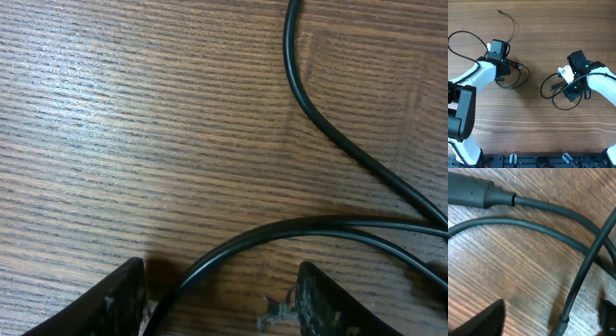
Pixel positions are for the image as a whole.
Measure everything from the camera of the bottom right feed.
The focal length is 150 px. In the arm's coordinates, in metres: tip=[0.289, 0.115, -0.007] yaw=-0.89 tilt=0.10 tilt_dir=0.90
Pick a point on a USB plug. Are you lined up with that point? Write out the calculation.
USB plug: pixel (451, 188)
Going straight down, the gripper lands at: (554, 303)
Gap right in the image ≈ -0.051 m
Gap up in the image ≈ 0.069 m
Image right, in the arm's axes = (cos(yaw), sin(yaw)) = (cos(-0.89), sin(-0.89)) = (0.629, -0.777)
Image up, in the arm's axes = (-sin(yaw), cos(yaw)) = (0.777, 0.629)
Move = gap right * image right + gap up * image up = -0.051 * (0.629, -0.777) + 0.069 * (0.777, 0.629) = (0.022, 0.083) m
New position = tip + move = (0.289, 0.115) + (0.022, 0.083) = (0.311, 0.198) m
Length of the move = sqrt(0.022^2 + 0.083^2) = 0.086 m
Lined up (within 0.02 m)? 0.086 >= 0.02, so no
